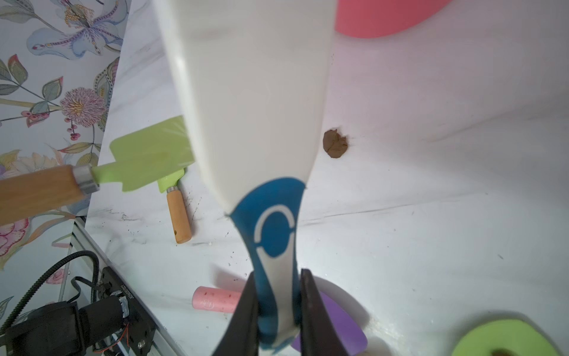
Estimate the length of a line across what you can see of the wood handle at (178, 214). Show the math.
Actual span ≈ 8.1 cm
Opposite edges: (173, 190), (184, 242)
Span in pixels = √((184 − 173)² + (242 − 190)²) = 53 px
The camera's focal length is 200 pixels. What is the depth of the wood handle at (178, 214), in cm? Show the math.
Depth = focal length × actual span ÷ span in pixels = 200 × 8.1 ÷ 53 = 30.6 cm
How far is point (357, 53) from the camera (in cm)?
21.9
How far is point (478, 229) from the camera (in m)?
0.165
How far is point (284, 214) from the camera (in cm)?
6.0
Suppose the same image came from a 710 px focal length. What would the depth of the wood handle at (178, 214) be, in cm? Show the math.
Depth = focal length × actual span ÷ span in pixels = 710 × 8.1 ÷ 53 = 108.5 cm
